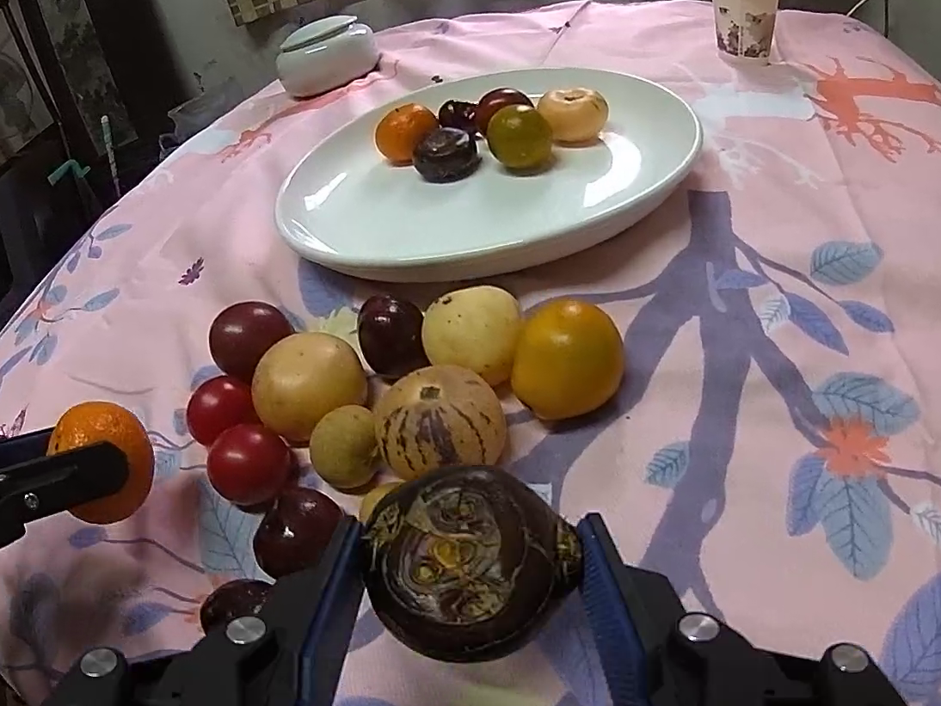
If the paper cup swapped spots with whatever lies at the centre of the frame, would the centre item head right or left?
=> Right
If an editor dragged the two together until they overlapped, respecting occlusion by depth, which of the dark purple fruit at (472,574) or the paper cup would stay fully visible?
=> The dark purple fruit
If the camera fired its flash, would the yellow-orange tomato at (568,358) catch more of that light than the dark purple fruit at (472,574)?
=> No
Trimming the picture strip by strip from its top, does the paper cup survive longer than the striped yellow fruit at (439,432)?
=> No
If the hand sits mid-frame, which side of it, right or left, has less room to spare because of the paper cup?
=> Right
Which of the striped yellow fruit at (439,432) or the paper cup would a ball rolled straight from the camera at constant speed take longer to hit, if aimed at each in turn?
=> The paper cup
